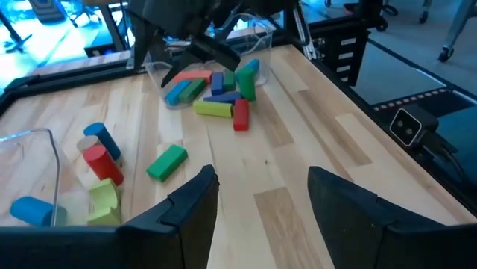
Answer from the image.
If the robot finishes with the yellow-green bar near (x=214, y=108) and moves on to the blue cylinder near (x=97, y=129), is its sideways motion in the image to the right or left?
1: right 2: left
2

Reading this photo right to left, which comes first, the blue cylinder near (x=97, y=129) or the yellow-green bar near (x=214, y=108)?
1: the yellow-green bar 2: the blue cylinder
1

